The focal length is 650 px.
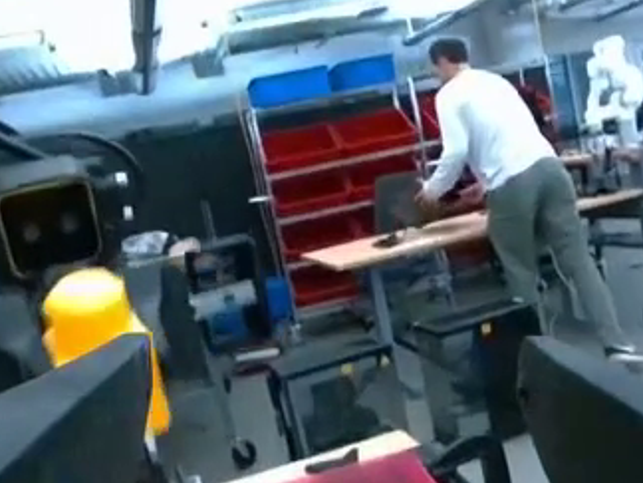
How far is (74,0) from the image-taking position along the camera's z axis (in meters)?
4.12

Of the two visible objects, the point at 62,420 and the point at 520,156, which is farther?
the point at 520,156

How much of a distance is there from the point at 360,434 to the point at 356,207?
214.4cm

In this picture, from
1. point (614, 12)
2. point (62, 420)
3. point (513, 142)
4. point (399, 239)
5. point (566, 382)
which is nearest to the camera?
point (62, 420)

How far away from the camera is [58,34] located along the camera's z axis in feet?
14.76

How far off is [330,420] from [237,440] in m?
0.66

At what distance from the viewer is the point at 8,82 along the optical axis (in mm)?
4861

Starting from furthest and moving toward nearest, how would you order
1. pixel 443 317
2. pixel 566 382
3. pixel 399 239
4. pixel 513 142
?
pixel 399 239 > pixel 513 142 > pixel 443 317 > pixel 566 382

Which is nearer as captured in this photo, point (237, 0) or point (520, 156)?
point (520, 156)

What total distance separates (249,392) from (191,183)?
1.66m

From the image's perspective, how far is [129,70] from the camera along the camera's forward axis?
16.548 ft

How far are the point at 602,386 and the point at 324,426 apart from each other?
2515mm

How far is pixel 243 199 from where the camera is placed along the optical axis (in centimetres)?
464.9

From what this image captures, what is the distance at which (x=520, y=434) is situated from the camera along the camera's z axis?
8.900 feet

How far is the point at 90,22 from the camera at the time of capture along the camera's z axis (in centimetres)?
447.7

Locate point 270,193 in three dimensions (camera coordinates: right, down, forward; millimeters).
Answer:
(-354, -324, 4396)

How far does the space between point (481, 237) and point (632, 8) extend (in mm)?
3260

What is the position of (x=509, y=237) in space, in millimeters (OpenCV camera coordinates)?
(910, -18, 3198)

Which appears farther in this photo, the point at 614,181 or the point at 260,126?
the point at 260,126

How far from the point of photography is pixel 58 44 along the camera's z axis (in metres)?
4.60

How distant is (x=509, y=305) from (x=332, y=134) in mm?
2128

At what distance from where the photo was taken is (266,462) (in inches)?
109.87

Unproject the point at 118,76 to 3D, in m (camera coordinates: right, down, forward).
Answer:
(-1.642, -1.323, 5.079)
